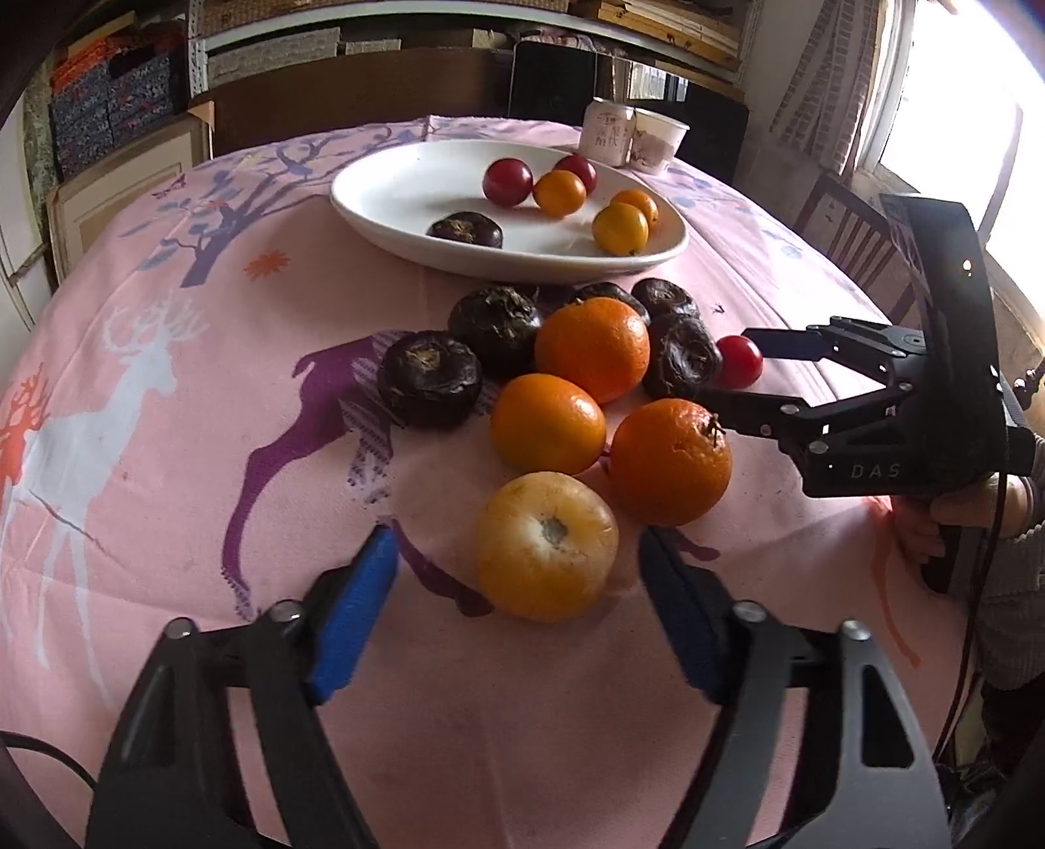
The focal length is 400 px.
[request] What width must the gripper clear to close on the pale yellow fruit?
a) 2.0 cm b) 3.8 cm
[reply] b)
[request] Next, the distance between the red tomato seen at x=739, y=360 and the pale yellow fruit seen at x=546, y=546.
a) 7.0 cm b) 14.5 cm
[reply] b)
[request] Which is farther out, the white oval plate or the pale yellow fruit?
a) the white oval plate b) the pale yellow fruit
[reply] a)
